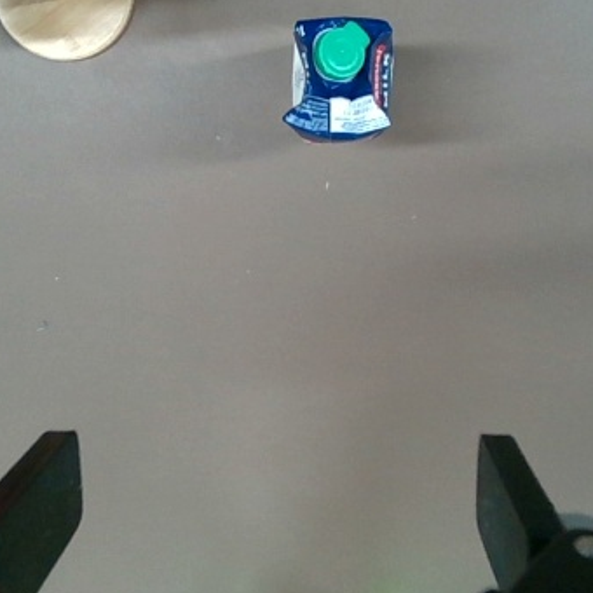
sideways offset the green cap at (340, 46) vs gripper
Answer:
Just about 0.9 in to the right.
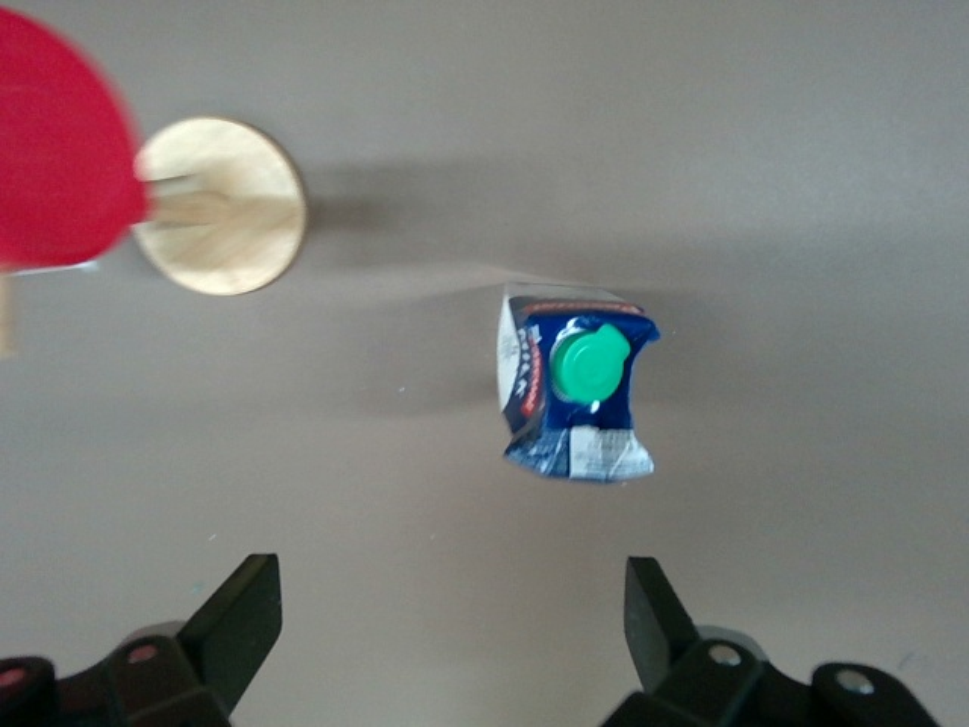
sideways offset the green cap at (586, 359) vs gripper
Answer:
Just about 2.1 in to the right.
